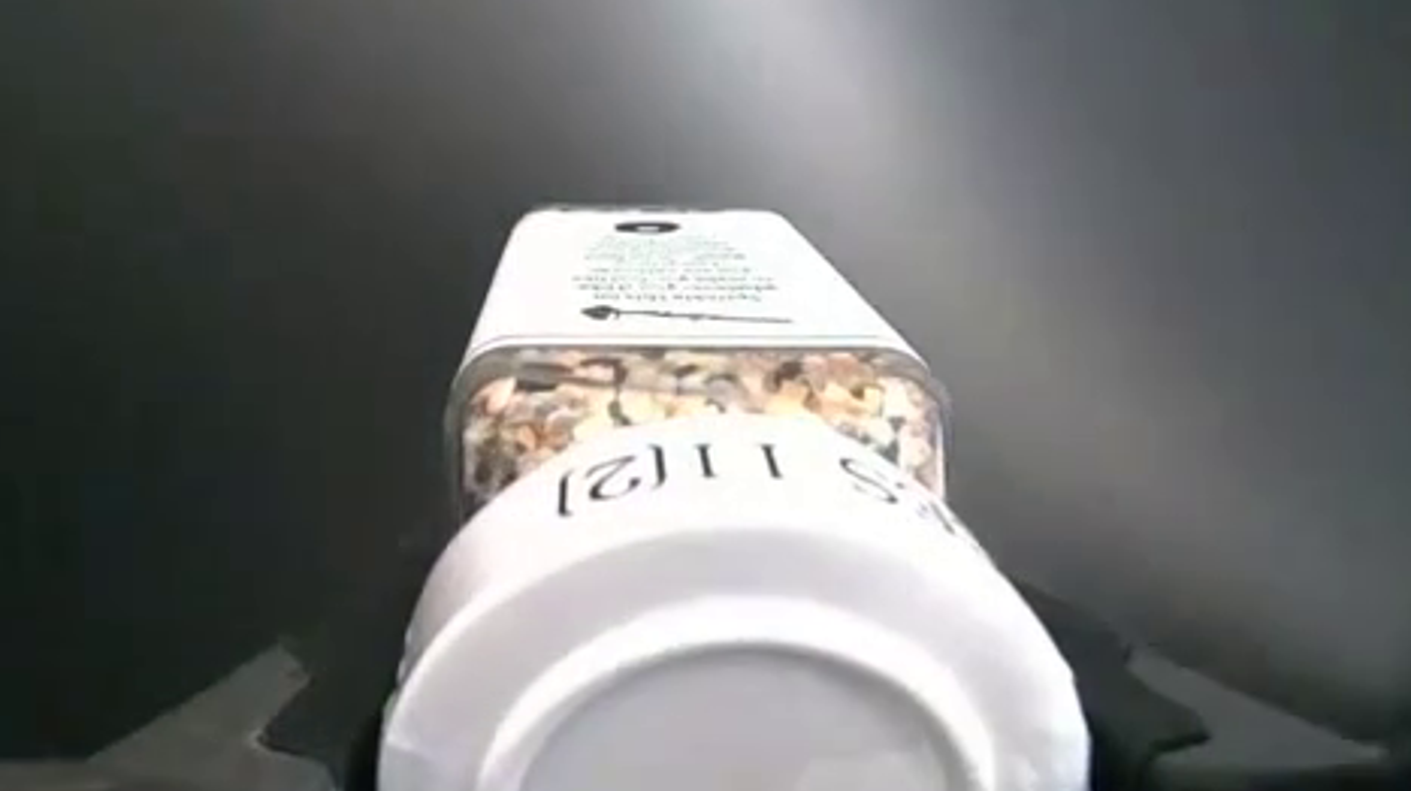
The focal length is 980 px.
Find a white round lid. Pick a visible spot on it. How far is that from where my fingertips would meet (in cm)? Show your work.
Where the fingertips would meet: at (669, 563), depth ≈ 10.9 cm
White round lid: at (738, 726), depth ≈ 5.8 cm
Ahead = object depth - fingertip depth = 5.8 - 10.9 = -5.1 cm
Right of the fingertips ≈ -0.1 cm
Down from the fingertips ≈ 0.1 cm
Straight-line distance = sqrt(ahead^2 + right^2 + down^2) = sqrt((-5.1)^2 + (-0.1)^2 + 0.1^2) = 5.1 cm
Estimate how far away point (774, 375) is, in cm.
8.0
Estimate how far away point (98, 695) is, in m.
0.266
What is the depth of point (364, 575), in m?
0.258
